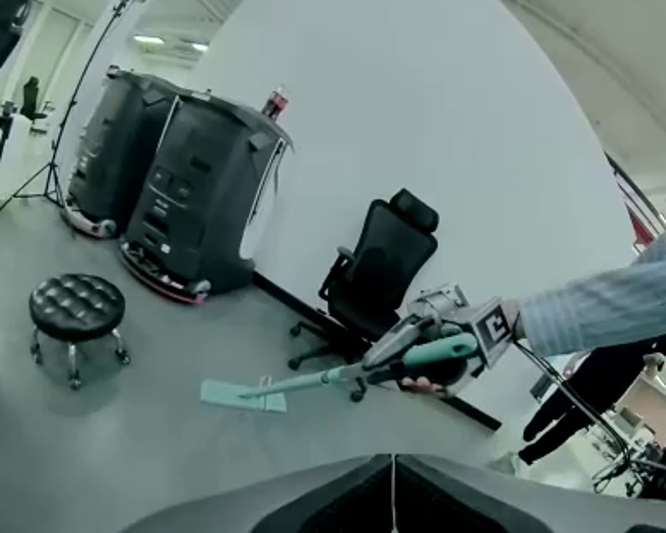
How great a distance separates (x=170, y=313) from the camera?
1333mm

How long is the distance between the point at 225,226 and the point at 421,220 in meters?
1.246

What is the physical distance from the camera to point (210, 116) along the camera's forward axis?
1279 millimetres

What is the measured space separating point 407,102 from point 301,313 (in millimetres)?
1770

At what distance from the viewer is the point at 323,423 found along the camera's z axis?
3.603ft

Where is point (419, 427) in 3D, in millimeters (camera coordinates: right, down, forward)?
(534, 1025, 1377)

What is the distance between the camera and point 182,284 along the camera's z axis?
144.5 cm

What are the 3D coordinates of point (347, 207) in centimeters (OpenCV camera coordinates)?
(9.8, -42.8, 190.1)

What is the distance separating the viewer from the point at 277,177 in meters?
1.793

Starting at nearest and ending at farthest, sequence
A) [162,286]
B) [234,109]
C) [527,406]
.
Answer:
[234,109] → [162,286] → [527,406]

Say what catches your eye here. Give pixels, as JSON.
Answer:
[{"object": "mop", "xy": [297, 385]}]

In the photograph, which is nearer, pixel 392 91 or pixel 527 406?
pixel 392 91

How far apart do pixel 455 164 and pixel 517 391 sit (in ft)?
6.381

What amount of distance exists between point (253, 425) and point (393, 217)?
1.472 meters

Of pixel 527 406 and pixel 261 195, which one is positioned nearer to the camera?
pixel 261 195

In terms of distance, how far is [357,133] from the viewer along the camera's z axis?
182.2 centimetres

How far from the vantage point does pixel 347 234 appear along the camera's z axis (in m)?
1.924

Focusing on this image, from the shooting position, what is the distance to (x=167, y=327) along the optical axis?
1222 mm
